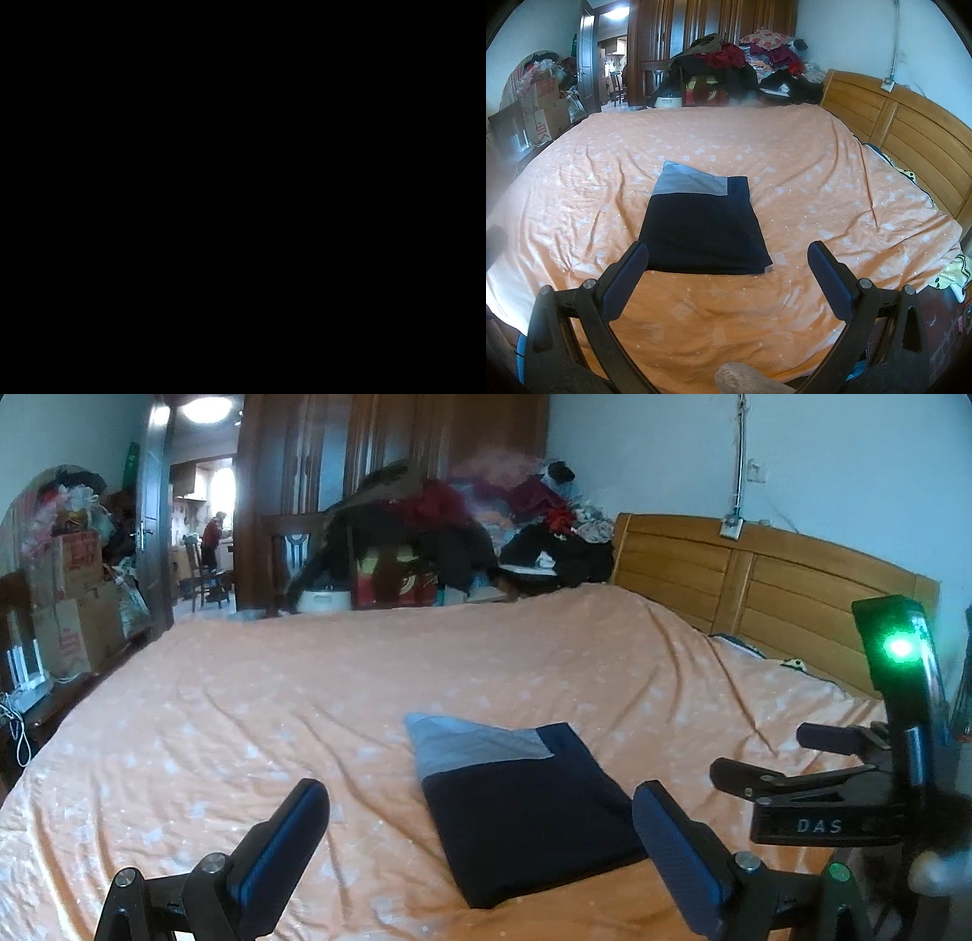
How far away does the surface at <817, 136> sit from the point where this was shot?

31.2 in.

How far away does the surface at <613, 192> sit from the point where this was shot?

18.5 in.

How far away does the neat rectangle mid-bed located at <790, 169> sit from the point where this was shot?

25.1 in.

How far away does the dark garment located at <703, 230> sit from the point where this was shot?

15.1 in.

